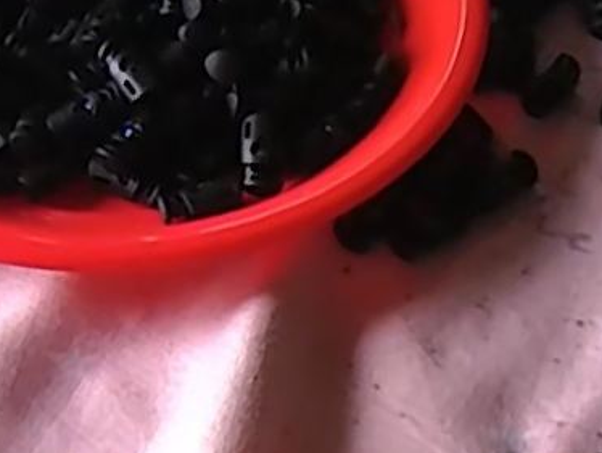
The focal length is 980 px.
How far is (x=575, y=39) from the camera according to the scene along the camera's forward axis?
38.6 cm

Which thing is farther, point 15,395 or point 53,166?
point 53,166

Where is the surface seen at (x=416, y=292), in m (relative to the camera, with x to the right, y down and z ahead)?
(0.036, 0.020, 0.321)

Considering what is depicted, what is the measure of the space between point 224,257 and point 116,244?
0.118 ft

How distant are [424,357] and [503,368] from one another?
0.02 metres

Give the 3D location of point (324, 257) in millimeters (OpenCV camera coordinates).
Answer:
(7, 10, 323)

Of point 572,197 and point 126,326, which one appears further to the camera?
point 572,197

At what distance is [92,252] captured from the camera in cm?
31.7

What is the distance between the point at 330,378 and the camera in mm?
300

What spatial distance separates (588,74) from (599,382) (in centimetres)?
12.8

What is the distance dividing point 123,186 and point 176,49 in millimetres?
52

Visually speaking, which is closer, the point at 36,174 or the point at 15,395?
the point at 15,395

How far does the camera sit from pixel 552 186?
34.7 cm

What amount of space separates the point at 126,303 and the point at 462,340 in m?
0.10

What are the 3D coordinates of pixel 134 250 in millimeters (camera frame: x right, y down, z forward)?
(-54, 8, 317)

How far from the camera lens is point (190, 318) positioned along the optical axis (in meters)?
0.31

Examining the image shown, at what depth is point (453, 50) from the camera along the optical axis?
35.4 cm

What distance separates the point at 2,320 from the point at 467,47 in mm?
185

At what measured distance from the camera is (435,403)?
0.30 metres

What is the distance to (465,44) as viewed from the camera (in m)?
0.35

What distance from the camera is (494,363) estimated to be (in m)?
0.31
